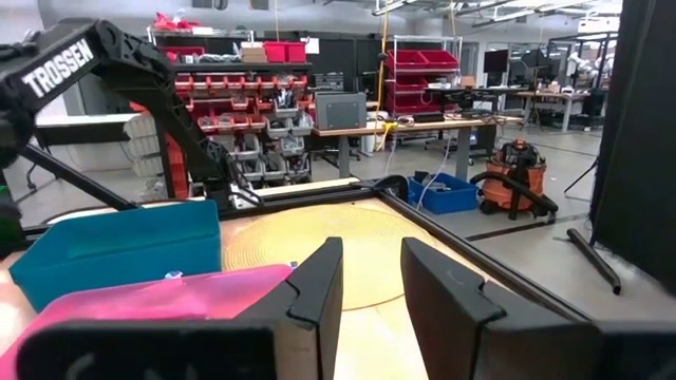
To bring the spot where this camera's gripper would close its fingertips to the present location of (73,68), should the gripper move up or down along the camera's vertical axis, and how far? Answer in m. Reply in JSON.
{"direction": "up", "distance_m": 0.144}

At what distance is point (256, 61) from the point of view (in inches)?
88.13

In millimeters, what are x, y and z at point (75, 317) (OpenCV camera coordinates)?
(-289, 138, 369)

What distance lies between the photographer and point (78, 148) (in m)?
3.199

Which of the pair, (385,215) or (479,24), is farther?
(479,24)

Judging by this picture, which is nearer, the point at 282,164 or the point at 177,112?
the point at 177,112

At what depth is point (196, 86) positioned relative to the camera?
2179 millimetres

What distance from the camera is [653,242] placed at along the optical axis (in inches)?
70.25

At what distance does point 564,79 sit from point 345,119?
411.0cm

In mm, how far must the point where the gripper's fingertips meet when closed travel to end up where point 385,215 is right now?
619

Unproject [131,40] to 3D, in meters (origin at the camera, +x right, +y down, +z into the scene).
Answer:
(-0.262, -0.190, 0.426)

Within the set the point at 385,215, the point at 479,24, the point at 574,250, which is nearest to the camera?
the point at 385,215

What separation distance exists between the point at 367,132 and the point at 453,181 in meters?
0.946

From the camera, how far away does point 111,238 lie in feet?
1.940

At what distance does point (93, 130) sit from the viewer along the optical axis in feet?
10.275

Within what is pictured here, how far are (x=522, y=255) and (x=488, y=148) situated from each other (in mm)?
1757

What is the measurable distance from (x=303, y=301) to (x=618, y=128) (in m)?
2.551

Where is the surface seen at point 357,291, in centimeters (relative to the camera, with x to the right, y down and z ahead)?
(2.5, 14.1, 47.5)

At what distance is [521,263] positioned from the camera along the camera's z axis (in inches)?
78.41

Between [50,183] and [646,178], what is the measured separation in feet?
15.716

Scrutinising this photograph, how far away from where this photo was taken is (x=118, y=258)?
449mm

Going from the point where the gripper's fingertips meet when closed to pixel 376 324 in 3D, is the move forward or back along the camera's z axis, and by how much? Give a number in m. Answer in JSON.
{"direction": "forward", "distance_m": 0.306}

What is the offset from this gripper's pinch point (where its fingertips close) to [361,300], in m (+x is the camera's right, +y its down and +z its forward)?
(0.019, 0.128, 0.349)

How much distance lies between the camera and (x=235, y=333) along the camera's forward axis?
3.4cm

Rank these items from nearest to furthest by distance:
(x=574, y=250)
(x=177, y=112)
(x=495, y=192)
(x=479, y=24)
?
(x=177, y=112) → (x=574, y=250) → (x=495, y=192) → (x=479, y=24)

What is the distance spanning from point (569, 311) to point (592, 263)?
6.533 feet

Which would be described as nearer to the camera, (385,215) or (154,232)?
(154,232)
